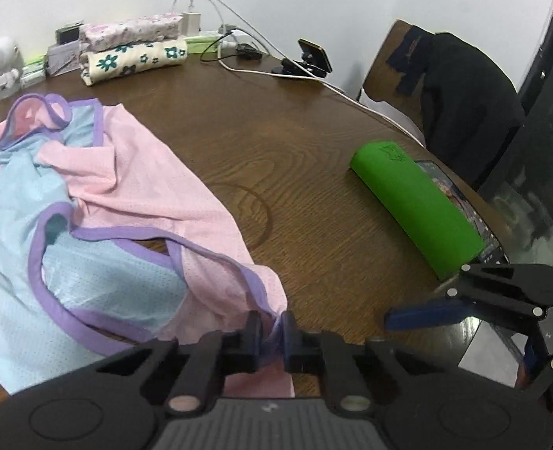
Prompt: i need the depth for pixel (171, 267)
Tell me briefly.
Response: Along the camera's viewing axis, pixel (171, 267) is 173 millimetres out.

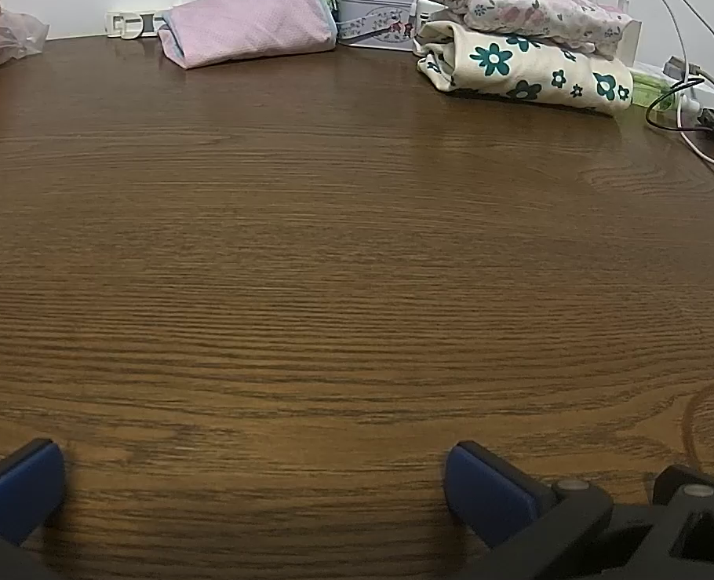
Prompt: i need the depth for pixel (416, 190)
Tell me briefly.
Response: Along the camera's viewing axis, pixel (416, 190) is 305 millimetres out.

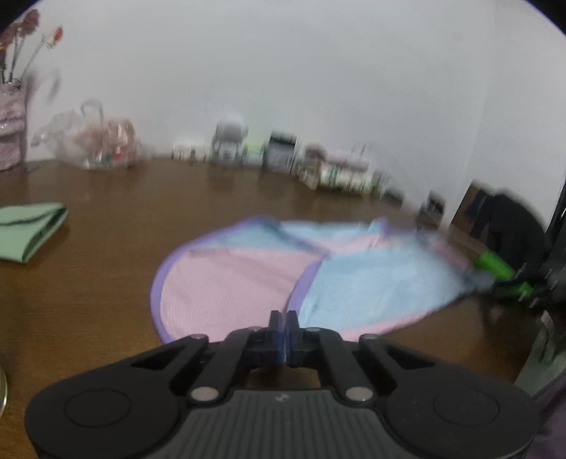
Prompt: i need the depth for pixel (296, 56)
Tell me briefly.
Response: Along the camera's viewing axis, pixel (296, 56) is 621 millimetres out.

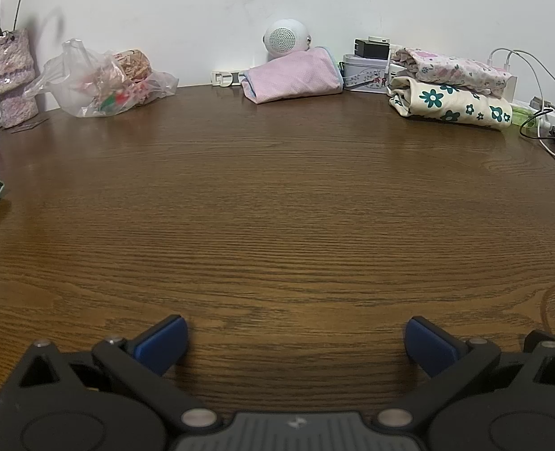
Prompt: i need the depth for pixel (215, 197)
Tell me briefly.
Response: Along the camera's viewing axis, pixel (215, 197) is 262 millimetres out.

